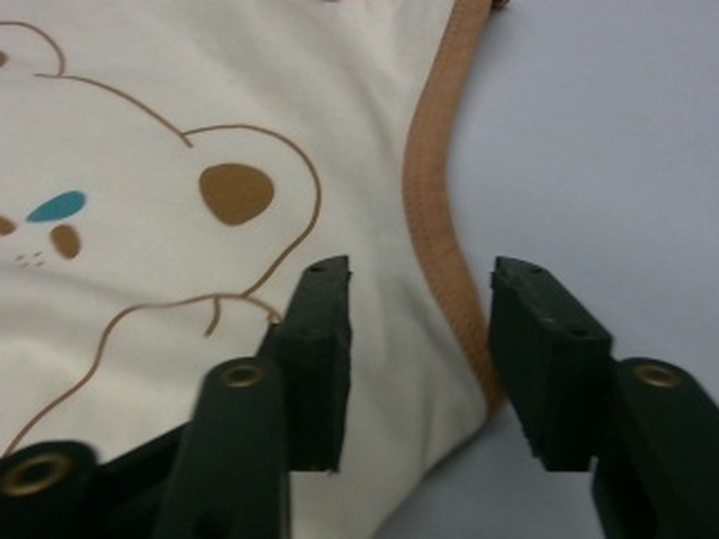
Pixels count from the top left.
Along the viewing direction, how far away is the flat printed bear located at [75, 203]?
In camera coordinates, the flat printed bear located at [75, 203] has a depth of 14.7 cm.

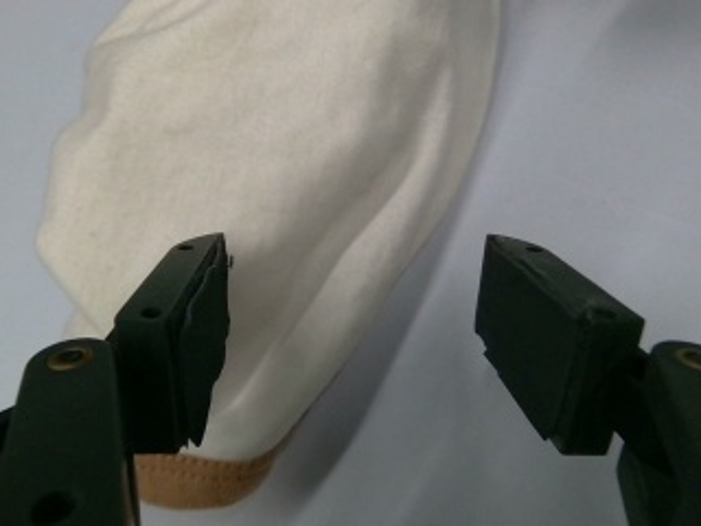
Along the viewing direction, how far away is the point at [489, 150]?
In camera coordinates, the point at [489, 150] has a depth of 14.1 cm.

